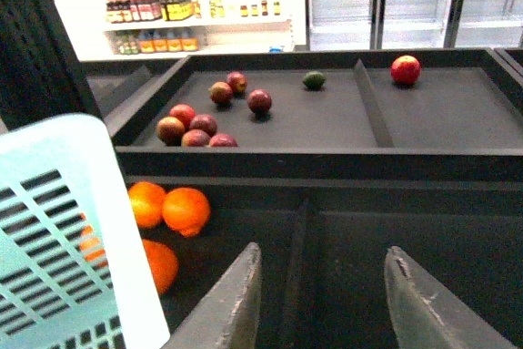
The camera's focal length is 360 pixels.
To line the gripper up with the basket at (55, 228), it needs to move eight inches to the left.
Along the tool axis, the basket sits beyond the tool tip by six inches.
